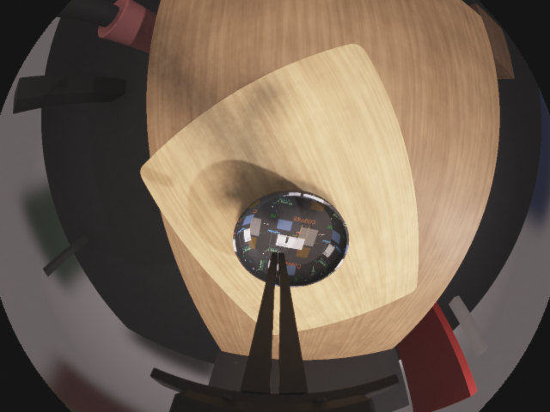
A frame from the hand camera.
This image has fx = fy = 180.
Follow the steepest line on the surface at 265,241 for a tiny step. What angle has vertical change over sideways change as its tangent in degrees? 0
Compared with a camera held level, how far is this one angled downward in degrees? 66
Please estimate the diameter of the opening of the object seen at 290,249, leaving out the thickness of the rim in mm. 129
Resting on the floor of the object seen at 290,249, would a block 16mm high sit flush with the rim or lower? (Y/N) Y
